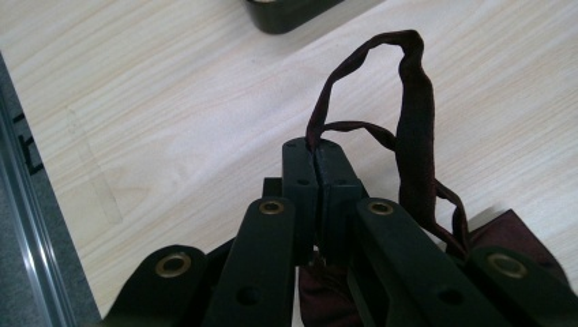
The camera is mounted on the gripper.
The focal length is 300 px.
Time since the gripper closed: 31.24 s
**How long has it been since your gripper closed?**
It has been 31.24 s since my gripper closed.

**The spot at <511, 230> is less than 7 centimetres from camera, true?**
Nope.

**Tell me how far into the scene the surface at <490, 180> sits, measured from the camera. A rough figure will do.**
About 16 centimetres.

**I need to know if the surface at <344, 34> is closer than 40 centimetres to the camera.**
Yep.

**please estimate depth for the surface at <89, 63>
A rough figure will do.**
About 20 centimetres.

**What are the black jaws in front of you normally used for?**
They are normally used for gripping and picking up objects.

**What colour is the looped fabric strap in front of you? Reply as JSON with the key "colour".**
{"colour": "dark maroon"}

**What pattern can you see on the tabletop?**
The tabletop has a light, streaky wood-grain pattern.

